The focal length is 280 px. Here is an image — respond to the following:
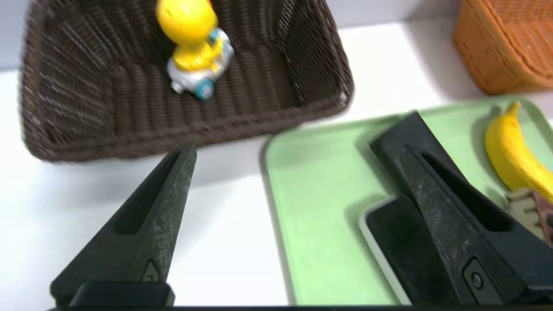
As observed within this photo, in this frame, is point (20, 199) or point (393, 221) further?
point (20, 199)

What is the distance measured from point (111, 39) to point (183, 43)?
4.69 inches

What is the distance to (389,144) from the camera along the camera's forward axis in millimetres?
319

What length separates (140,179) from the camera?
0.328 meters

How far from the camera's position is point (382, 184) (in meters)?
0.335

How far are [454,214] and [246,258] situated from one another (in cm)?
25.0

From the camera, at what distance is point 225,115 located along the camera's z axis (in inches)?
13.82

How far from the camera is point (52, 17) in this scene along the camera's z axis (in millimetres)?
282

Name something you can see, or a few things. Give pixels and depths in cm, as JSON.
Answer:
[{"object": "dark brown basket", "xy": [77, 129], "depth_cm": 28.0}]

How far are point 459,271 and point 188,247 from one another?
0.273 meters

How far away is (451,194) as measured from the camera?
3.38 inches

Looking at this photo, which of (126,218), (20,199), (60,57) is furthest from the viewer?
(20,199)

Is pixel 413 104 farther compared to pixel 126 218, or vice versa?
pixel 413 104

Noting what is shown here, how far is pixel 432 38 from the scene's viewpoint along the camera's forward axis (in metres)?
0.434

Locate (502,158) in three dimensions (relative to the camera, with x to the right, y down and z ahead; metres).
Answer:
(0.270, 0.002, 0.329)

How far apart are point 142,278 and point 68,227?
0.308 metres

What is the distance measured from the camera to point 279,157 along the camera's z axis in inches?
13.54

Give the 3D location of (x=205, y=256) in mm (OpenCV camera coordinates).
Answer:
(-76, 106, 299)
